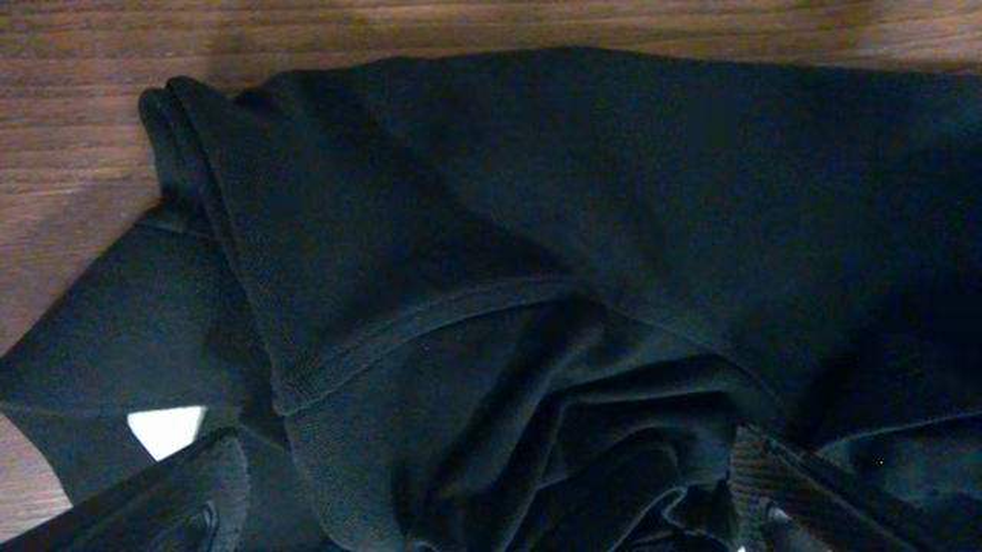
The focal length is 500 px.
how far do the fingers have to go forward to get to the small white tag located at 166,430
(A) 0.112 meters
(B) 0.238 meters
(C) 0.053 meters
C
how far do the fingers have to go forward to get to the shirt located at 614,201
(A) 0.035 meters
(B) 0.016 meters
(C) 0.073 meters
C
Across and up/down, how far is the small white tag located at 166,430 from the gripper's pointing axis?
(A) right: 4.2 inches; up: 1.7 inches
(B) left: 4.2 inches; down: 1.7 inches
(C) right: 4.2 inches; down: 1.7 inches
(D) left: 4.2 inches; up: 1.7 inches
B
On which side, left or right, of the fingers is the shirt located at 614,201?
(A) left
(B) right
B
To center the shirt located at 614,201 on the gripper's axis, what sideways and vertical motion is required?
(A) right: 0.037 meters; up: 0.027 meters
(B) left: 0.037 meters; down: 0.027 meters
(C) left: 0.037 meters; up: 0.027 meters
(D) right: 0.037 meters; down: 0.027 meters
A
